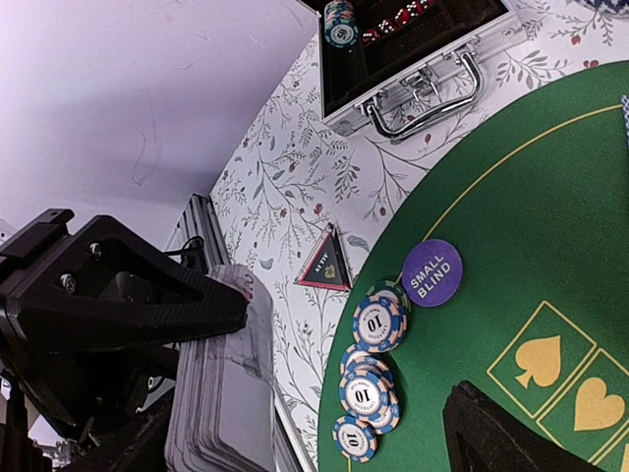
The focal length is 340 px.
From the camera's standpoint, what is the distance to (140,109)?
472mm

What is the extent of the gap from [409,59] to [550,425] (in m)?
0.276

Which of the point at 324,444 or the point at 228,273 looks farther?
the point at 324,444

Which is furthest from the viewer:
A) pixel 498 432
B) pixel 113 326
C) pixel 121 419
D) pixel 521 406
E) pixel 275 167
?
pixel 275 167

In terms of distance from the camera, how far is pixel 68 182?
48.3 cm

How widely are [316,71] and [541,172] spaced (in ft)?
1.061

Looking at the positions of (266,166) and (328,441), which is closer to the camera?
(328,441)

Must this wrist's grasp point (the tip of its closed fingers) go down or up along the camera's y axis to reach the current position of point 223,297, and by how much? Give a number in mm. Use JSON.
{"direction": "up", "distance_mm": 30}

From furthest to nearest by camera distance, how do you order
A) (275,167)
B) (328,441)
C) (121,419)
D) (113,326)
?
(275,167), (328,441), (121,419), (113,326)

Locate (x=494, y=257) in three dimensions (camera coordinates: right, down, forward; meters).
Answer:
(0.112, 0.014, 0.191)

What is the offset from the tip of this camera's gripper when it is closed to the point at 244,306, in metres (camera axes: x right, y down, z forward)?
(-0.026, -0.028, 0.018)

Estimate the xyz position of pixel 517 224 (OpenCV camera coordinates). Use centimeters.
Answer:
(12.6, -0.6, 18.4)

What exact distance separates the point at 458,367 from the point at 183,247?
475 millimetres

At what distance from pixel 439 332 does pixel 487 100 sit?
0.175 m

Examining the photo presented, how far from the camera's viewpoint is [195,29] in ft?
1.412

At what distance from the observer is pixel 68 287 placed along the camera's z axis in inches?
3.57

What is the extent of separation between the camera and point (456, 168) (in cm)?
22.7

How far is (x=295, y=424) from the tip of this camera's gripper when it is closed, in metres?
0.219

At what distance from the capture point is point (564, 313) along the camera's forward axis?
0.489 ft

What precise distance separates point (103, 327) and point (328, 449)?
225 millimetres

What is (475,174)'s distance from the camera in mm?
215

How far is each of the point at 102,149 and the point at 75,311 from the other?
0.524 meters

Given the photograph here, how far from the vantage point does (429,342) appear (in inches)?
8.17

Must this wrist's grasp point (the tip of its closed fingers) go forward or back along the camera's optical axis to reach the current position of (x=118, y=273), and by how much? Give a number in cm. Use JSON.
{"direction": "forward", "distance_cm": 3.0}

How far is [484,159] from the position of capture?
21.2 centimetres

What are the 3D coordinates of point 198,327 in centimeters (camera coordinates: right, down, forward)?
(-3.8, 3.0, 9.9)

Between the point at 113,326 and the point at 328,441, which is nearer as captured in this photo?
the point at 113,326
